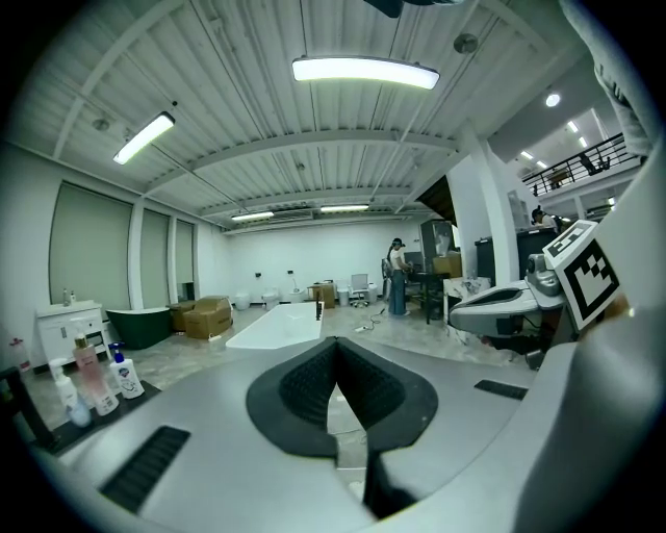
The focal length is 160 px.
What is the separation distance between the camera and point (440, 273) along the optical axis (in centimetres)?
248.8

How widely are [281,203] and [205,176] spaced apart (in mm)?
1760

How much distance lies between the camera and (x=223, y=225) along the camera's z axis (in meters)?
4.456

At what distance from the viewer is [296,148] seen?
1853mm

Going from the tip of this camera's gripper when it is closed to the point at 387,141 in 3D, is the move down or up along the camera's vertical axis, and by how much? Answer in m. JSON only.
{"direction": "up", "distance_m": 1.711}

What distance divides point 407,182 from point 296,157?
2.617 m

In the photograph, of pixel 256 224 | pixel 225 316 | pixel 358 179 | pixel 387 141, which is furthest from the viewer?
pixel 256 224

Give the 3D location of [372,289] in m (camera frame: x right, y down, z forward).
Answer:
(1.107, 0.810, 4.527)

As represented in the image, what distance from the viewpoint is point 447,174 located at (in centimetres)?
247.0

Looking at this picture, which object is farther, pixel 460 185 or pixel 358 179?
pixel 358 179

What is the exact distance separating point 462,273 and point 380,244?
116.54 inches

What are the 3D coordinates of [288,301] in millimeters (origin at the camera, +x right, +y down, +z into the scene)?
(-1510, 1298, 5056)

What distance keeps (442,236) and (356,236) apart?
2.621 m

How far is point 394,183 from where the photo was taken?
134.79 inches

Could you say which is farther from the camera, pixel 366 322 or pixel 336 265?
pixel 336 265

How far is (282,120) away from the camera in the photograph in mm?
1507

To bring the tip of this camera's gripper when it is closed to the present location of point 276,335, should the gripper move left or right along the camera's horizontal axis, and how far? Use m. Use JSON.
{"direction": "left", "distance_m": 0.746}

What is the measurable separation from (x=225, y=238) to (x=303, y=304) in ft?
14.558

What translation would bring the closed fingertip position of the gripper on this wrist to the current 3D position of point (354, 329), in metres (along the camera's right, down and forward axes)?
(0.345, 1.132, 2.539)

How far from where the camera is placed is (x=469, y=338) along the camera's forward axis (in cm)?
153.3

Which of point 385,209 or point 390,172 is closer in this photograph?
point 390,172

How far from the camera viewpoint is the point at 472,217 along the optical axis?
84.27 inches

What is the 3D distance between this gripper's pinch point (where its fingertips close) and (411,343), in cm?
234.1

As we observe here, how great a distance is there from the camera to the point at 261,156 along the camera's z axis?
2.128m

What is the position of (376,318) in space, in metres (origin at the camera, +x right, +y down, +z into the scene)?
(0.876, 1.166, 3.144)

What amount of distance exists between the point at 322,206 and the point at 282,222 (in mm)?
1603

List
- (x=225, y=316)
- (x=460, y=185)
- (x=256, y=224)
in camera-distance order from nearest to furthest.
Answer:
(x=460, y=185), (x=225, y=316), (x=256, y=224)
